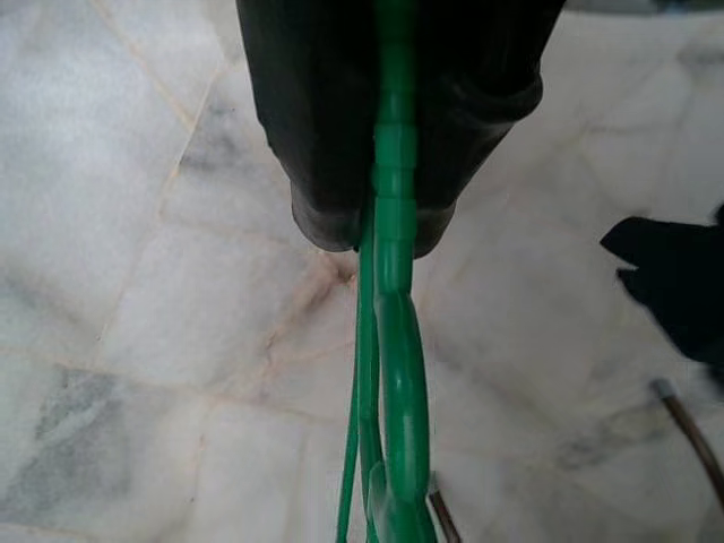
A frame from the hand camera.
more distant: the spot at 618,500 or the spot at 307,388: the spot at 618,500
the spot at 477,326 vs the spot at 167,259 farther: the spot at 477,326
sensor-to-spot at 123,505 distance: 24.7 in
measured depth of the spot at 249,464: 25.1 in
